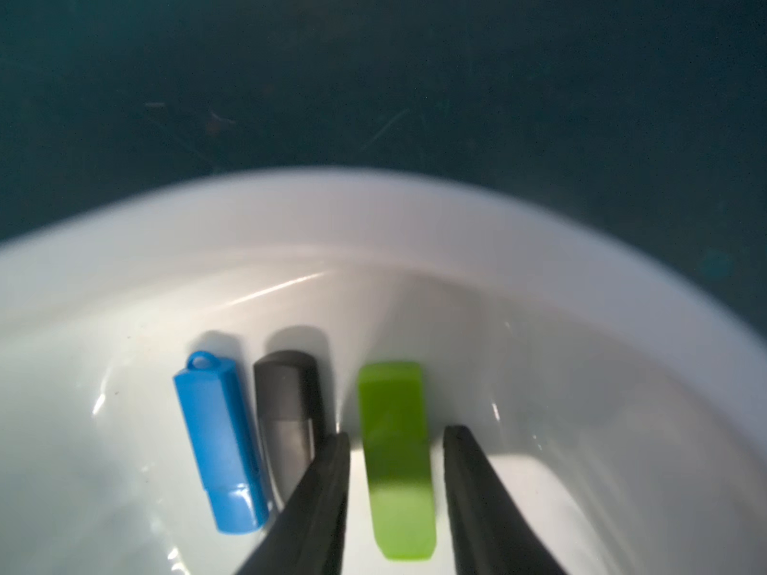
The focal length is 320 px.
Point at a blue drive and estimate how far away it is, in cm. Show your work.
Pixel: (208, 388)
Opposite edges: (199, 351), (246, 533)
Apparent size = sqrt((246 - 199)**2 + (533 - 351)**2) = 188 px
True size ~ 5.2 cm
Depth = focal length * true size / apparent size = 320 * 5.2 / 188 = 8.9 cm
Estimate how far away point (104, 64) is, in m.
0.087
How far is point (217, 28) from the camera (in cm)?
8.4
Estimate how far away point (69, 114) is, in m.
0.091
